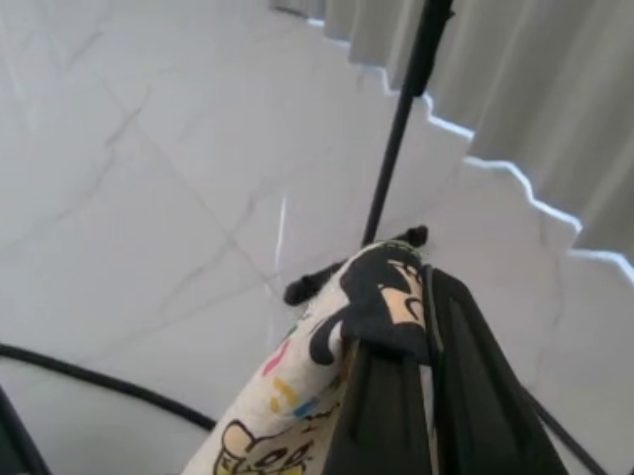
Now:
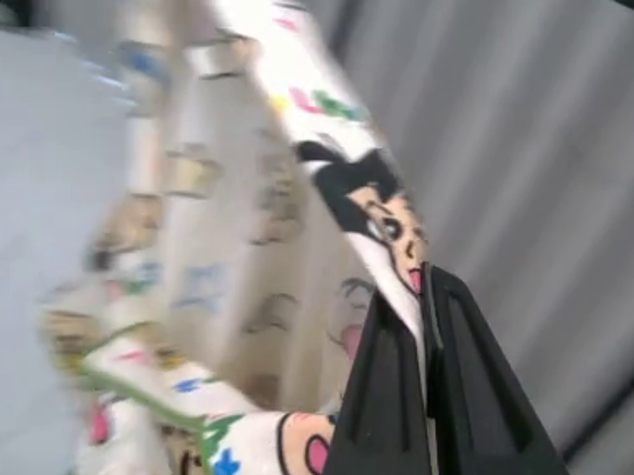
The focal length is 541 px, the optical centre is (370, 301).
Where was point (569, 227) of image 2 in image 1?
out of view
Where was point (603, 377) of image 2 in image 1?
out of view
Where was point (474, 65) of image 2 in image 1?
out of view
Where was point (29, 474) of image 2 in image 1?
[170, 368]
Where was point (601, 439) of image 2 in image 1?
out of view
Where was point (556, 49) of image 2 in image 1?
out of view
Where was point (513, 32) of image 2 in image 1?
out of view
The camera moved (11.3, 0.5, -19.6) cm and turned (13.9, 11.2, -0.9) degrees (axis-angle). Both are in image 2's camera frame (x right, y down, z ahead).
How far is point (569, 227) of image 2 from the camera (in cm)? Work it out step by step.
Match in image 1: out of view, so can't triangulate
Estimated depth ≈ 137.2 cm
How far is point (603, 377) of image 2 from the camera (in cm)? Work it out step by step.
Match in image 1: out of view, so can't triangulate
Estimated depth ≈ 139.6 cm
